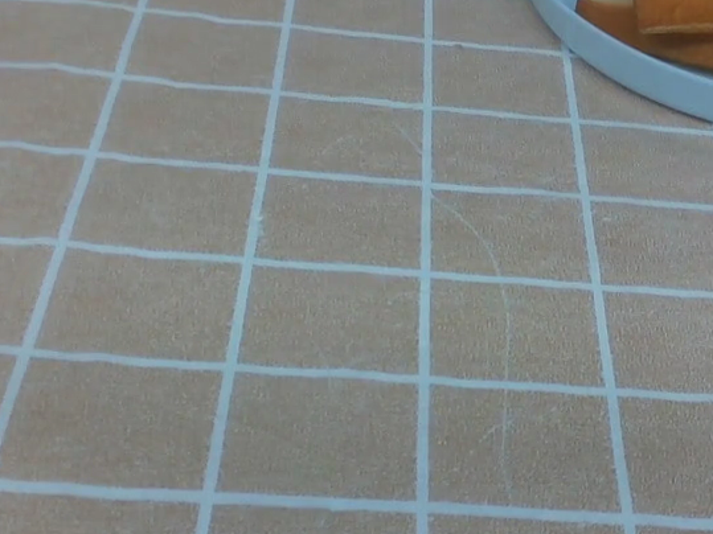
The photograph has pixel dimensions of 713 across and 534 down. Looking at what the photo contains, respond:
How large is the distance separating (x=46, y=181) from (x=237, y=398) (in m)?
0.098

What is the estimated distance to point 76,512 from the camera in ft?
0.885

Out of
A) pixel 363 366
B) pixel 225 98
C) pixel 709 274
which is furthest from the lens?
pixel 225 98

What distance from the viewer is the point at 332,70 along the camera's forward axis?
0.403 meters

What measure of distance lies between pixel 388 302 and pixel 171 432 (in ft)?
0.232

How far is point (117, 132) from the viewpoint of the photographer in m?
0.370

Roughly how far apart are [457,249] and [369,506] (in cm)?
9.4

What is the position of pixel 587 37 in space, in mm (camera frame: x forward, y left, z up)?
(403, -78, 77)

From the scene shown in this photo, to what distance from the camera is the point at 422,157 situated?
37.2 cm

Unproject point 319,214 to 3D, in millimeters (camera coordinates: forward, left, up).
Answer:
(349, 11, 15)

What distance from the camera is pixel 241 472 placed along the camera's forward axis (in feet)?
0.919

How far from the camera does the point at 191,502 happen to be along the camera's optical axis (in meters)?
0.273

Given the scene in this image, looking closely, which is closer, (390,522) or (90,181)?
(390,522)

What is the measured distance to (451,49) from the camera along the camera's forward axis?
0.418 metres

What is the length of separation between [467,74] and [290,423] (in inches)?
6.48

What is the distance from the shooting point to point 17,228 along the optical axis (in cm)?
33.7

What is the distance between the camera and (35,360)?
30.2 cm

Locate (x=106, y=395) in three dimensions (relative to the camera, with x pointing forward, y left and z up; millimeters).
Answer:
(295, 60, -31)

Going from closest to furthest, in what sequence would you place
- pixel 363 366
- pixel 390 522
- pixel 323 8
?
pixel 390 522 → pixel 363 366 → pixel 323 8

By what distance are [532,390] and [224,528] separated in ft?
0.285

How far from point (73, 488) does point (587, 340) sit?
13.7cm

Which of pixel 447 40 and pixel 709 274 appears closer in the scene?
pixel 709 274

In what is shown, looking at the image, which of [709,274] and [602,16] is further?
[602,16]
